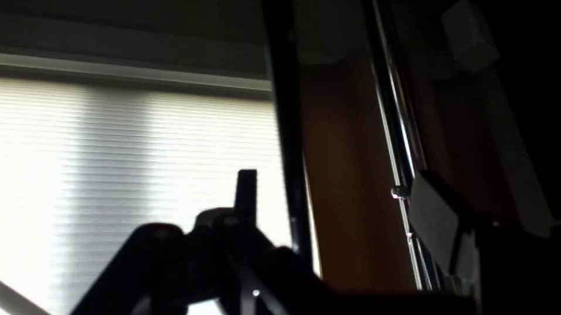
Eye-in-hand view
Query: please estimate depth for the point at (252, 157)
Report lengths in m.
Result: 1.197 meters
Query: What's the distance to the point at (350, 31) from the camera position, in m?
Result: 1.620 meters
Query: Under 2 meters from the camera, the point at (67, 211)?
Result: yes
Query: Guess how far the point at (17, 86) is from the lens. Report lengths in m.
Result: 1.085 meters
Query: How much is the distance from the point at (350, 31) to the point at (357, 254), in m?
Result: 0.908 meters
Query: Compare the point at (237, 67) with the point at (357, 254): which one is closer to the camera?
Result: the point at (357, 254)
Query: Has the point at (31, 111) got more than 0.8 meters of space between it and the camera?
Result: yes
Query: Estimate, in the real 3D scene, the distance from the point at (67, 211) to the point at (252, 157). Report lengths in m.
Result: 0.488 meters
